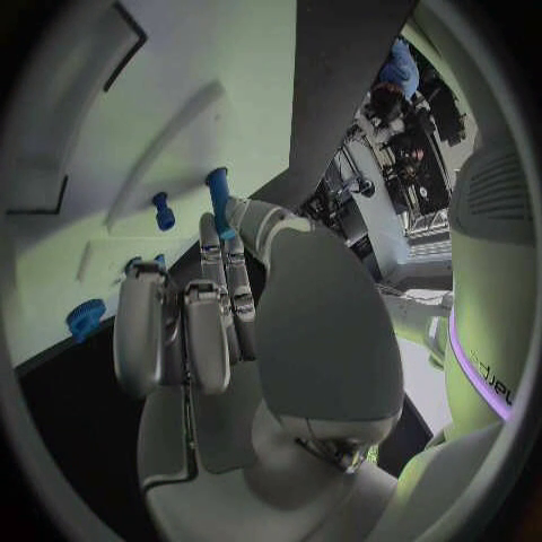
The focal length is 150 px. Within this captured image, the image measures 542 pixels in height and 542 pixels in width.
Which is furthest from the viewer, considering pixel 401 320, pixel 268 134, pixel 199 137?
pixel 401 320

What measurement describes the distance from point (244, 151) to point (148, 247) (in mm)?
126

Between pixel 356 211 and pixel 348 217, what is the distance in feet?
0.321

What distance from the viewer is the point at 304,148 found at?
0.183m

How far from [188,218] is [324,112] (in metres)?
0.179

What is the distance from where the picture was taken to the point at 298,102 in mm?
98

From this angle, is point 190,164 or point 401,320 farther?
point 401,320

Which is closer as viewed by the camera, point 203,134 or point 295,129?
point 203,134

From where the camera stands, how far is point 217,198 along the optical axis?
10.8cm

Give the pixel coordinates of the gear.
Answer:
[85,318]

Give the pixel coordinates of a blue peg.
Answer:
(220, 193)

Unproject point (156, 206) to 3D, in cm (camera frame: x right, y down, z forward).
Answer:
(-8.0, -3.6, 8.9)

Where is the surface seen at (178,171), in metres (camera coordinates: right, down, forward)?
(-0.061, -0.054, 0.085)

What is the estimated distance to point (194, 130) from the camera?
0.069m

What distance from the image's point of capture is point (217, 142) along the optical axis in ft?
0.294

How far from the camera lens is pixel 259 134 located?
0.364ft

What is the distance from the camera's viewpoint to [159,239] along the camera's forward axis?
0.140 meters

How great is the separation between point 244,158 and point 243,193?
0.216 feet

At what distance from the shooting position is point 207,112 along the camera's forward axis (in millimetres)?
65
